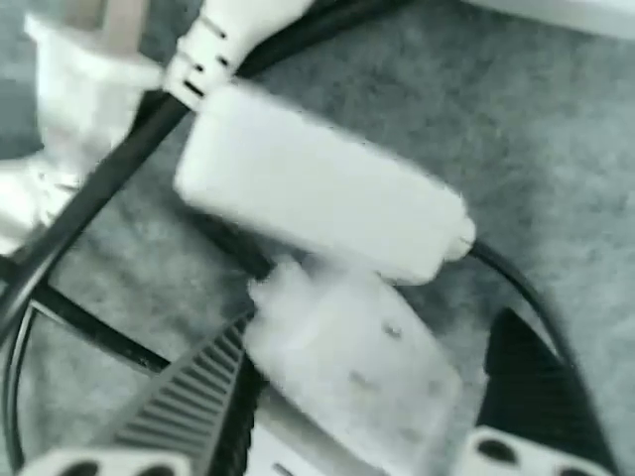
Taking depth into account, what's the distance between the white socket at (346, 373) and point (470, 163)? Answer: 0.054 m
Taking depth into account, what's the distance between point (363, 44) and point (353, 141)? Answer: 0.028 m
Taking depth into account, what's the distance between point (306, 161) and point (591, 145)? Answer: 0.069 m
